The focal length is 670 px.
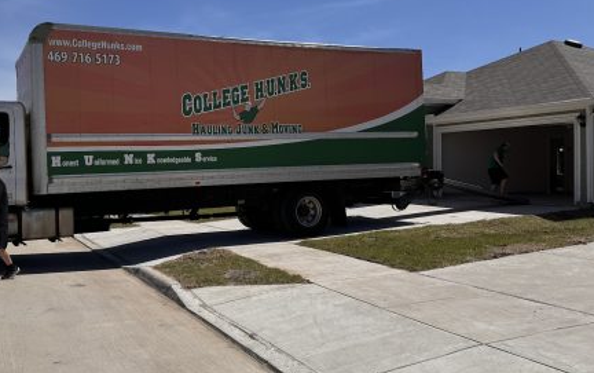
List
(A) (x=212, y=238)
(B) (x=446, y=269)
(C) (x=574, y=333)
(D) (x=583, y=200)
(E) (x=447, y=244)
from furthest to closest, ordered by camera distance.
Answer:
(D) (x=583, y=200) > (A) (x=212, y=238) > (E) (x=447, y=244) > (B) (x=446, y=269) > (C) (x=574, y=333)

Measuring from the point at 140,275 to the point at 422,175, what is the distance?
22.9ft

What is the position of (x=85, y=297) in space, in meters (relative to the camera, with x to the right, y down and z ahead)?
(-2.64, 1.39, 8.30)

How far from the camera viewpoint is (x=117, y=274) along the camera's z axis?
1016cm

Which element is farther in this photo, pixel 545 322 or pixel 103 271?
pixel 103 271

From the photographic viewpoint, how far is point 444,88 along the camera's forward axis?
22770 mm

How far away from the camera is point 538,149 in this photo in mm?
22928

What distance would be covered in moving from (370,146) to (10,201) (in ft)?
22.8

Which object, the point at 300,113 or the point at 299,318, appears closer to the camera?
the point at 299,318

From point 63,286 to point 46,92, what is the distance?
10.5 feet

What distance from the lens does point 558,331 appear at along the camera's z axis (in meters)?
6.04

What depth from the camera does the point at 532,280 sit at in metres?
8.26

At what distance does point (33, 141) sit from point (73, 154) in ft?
2.16

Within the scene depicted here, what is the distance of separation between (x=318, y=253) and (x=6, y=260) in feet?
15.6

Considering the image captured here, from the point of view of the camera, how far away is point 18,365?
17.8 ft

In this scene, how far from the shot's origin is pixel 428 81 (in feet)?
79.5

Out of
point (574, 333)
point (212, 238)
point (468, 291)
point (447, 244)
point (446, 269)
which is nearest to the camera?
point (574, 333)

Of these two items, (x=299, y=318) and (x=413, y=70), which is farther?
(x=413, y=70)

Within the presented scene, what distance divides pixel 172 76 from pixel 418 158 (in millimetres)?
5642

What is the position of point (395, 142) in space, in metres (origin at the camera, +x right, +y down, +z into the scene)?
(2.02, -0.91, 14.00)

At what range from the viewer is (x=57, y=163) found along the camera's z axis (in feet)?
34.3

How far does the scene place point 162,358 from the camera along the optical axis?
18.8 ft

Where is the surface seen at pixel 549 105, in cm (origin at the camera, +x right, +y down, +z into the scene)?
(615, -199, 1685)
